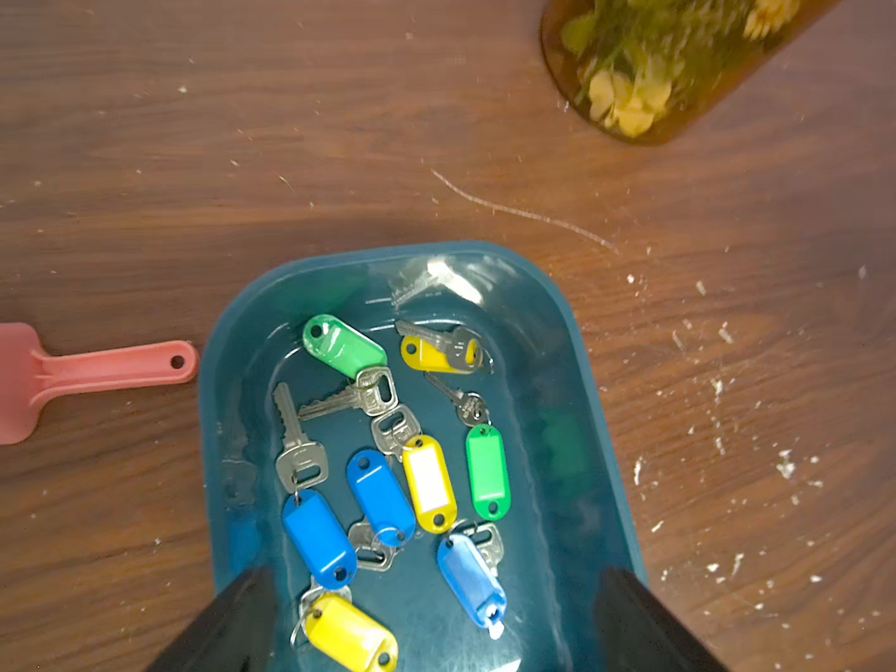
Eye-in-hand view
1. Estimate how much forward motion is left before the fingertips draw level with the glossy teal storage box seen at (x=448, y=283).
14.8cm forward.
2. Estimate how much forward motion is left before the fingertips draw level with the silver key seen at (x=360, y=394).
13.1cm forward.
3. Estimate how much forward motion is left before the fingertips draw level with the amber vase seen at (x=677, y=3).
23.7cm forward.
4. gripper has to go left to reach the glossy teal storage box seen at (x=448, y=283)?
no
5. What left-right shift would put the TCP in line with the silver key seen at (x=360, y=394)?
Should be 3.6cm to the left.
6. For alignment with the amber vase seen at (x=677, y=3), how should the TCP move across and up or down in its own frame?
Move 14.4cm to the right and 13.6cm up.
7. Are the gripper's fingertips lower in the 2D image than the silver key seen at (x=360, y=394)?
Yes.
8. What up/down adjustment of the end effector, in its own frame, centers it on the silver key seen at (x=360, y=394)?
Go 4.5cm down.
